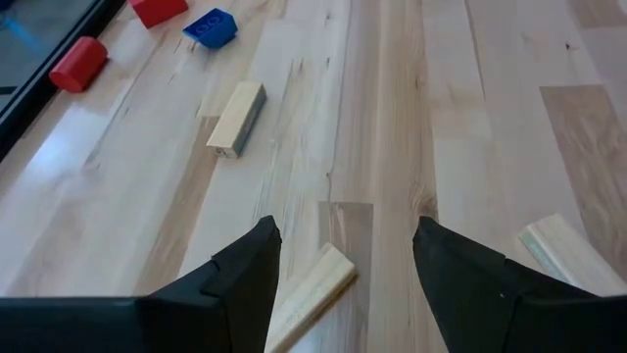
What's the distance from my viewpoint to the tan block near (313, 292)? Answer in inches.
7.3 in

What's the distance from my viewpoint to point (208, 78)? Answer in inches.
12.9 in

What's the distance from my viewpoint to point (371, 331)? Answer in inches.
7.1 in

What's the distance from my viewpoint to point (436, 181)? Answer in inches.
8.9 in

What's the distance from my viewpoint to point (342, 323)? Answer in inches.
7.3 in

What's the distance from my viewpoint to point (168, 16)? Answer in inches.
15.8 in

